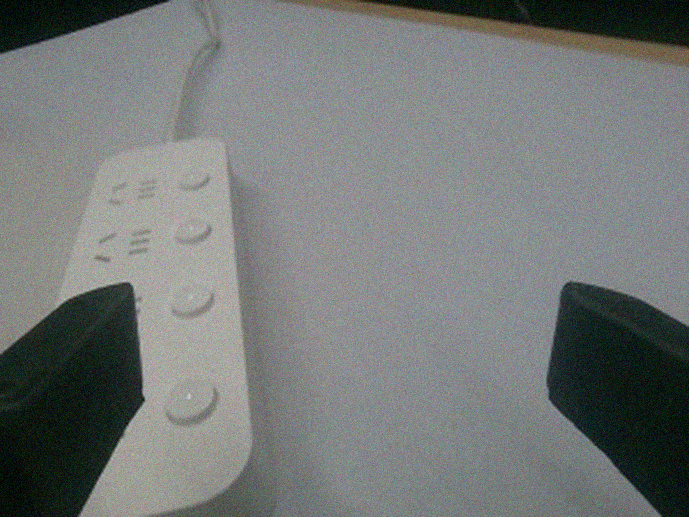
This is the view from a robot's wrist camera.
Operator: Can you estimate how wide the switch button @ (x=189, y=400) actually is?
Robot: 0.6 inches
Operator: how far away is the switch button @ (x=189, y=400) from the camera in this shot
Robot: 5.6 inches
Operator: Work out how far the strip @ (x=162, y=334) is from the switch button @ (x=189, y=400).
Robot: 1.2 inches
